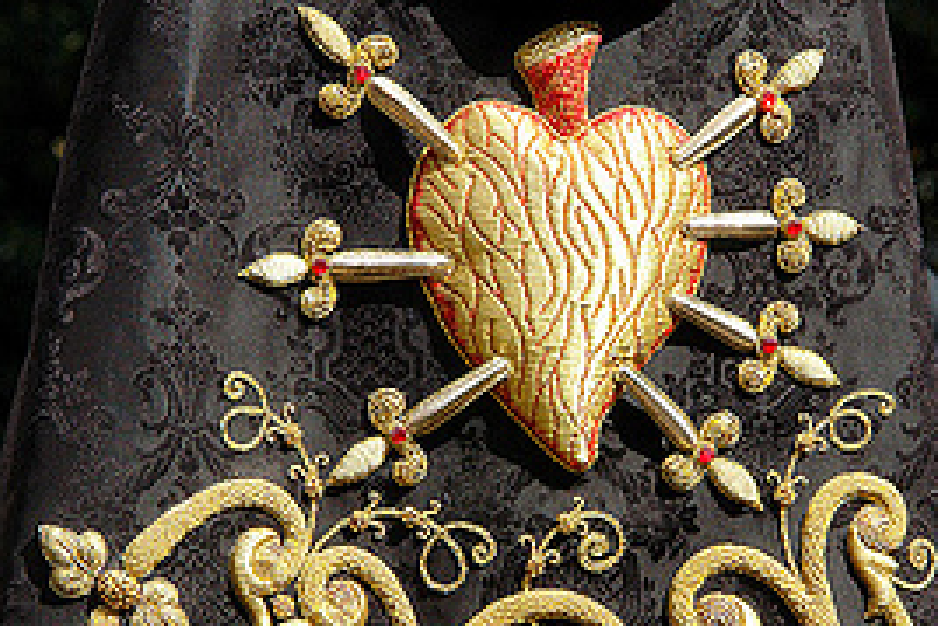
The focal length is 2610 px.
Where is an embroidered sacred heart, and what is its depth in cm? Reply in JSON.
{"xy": [558, 243], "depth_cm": 113.2}
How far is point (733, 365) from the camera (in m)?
1.172
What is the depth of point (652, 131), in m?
1.157
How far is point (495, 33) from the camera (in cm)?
115.6
